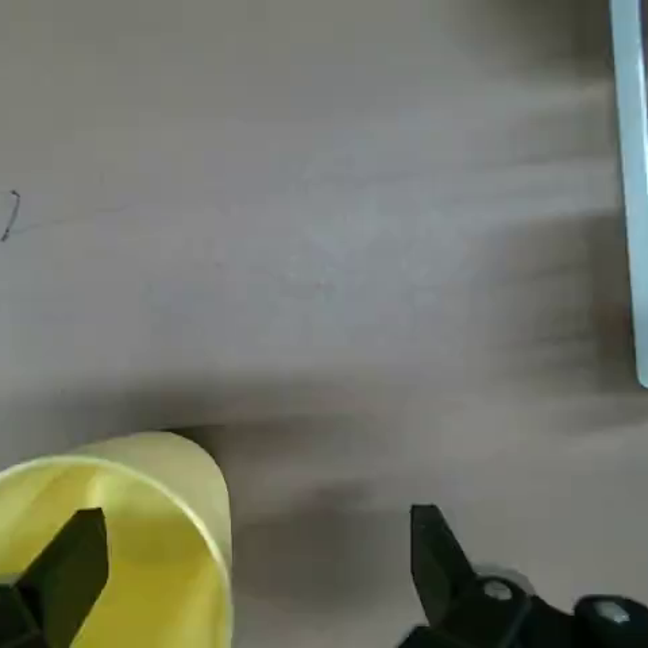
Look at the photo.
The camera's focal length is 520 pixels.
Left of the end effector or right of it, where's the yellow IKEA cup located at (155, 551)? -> left
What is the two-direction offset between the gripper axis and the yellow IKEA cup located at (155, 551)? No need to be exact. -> left: 0.04 m, down: 0.04 m
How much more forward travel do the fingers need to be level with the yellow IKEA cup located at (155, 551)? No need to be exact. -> about 0.04 m
